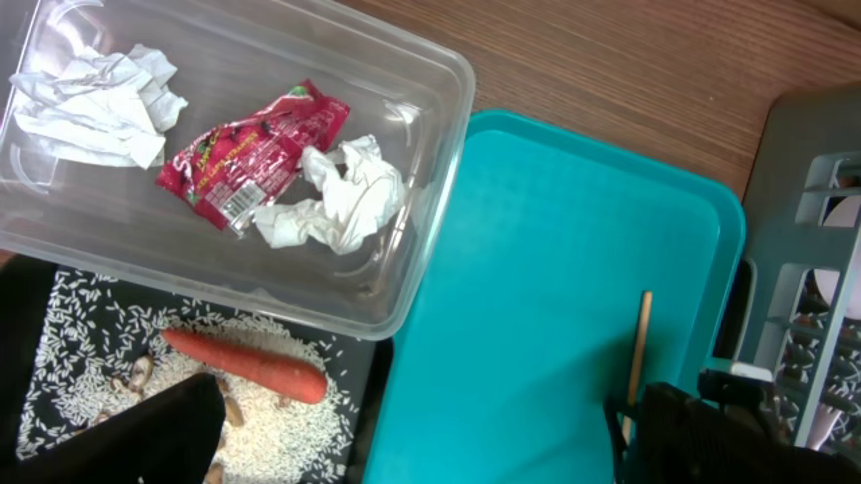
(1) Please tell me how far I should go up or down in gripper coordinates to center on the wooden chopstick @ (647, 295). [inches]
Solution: 6.1 inches down
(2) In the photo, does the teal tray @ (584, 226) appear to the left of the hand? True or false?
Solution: false
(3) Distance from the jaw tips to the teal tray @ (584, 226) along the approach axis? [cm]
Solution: approximately 29.4 centimeters
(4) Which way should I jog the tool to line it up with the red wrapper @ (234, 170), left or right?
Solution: left
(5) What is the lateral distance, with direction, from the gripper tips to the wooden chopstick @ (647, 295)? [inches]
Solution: 8.1 inches right
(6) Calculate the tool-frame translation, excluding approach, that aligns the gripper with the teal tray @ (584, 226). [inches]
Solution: 5.5 inches right / 3.5 inches down
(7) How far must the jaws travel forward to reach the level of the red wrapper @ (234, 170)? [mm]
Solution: approximately 242 millimeters
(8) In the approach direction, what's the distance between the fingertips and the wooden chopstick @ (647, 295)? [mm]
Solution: approximately 279 millimeters
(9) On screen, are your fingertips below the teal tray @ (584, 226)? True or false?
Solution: true
